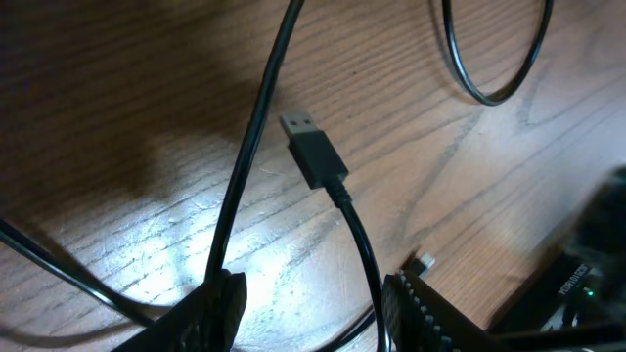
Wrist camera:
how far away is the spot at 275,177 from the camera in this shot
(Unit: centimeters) 14.6 centimeters
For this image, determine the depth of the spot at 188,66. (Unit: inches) 4.6 inches
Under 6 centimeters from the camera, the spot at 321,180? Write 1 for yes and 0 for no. 0
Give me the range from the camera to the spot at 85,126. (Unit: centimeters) 10.6 centimeters
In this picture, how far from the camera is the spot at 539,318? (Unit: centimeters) 28.3 centimeters
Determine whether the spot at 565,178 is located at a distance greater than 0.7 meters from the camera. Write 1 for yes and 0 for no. 0
